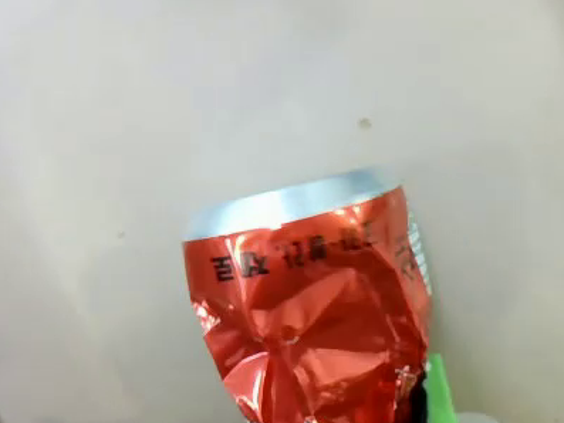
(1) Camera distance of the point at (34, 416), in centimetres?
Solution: 16.4 cm
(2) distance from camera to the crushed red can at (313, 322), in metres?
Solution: 0.102 m
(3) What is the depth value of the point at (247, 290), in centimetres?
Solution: 10.3 cm
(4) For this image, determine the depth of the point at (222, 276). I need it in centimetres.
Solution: 10.5 cm
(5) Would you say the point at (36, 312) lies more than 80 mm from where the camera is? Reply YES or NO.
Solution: YES
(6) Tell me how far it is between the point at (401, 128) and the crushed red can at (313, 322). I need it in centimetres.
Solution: 7.7 cm
